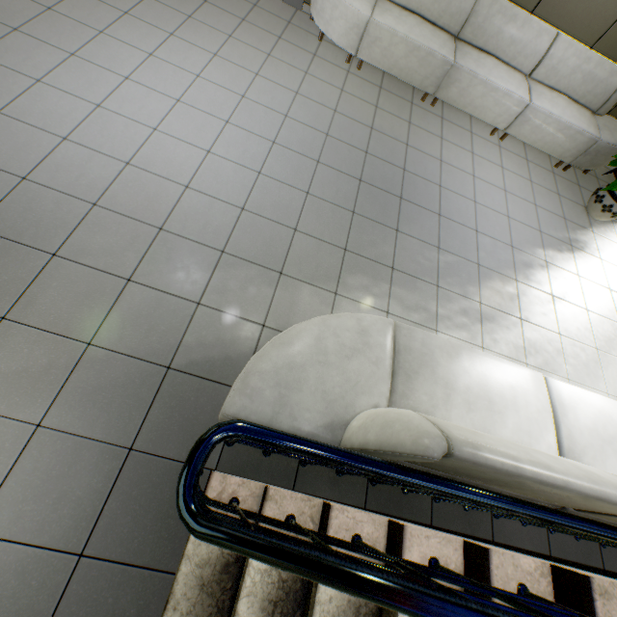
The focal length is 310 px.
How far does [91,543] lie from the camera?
1.58 m

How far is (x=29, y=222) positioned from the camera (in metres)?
2.15

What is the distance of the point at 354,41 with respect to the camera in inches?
160

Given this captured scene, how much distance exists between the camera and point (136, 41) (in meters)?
3.25

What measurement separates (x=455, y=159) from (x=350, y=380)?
384 cm

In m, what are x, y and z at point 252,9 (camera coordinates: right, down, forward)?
(-0.77, -4.08, 4.21)

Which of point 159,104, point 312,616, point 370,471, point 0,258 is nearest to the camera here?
point 370,471

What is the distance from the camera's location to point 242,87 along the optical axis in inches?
136

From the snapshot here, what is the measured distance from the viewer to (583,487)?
127 cm

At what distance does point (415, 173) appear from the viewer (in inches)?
147

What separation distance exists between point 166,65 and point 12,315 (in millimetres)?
2944

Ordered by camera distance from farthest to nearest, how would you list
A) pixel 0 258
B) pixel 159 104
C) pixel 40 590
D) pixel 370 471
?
pixel 159 104, pixel 0 258, pixel 40 590, pixel 370 471

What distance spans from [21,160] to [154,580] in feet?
9.71

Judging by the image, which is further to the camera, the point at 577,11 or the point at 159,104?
the point at 577,11

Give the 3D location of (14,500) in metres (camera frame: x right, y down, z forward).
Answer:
(-1.48, 0.97, 1.56)

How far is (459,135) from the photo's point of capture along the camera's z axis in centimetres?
443

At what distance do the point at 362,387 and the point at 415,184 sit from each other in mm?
2881

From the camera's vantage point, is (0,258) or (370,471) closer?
(370,471)

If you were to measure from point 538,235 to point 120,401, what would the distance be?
15.9 ft

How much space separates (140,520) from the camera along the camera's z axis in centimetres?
167

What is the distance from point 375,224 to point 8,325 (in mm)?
2981

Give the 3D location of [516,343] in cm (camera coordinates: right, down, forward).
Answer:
(205, 35, 304)

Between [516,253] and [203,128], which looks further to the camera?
[516,253]
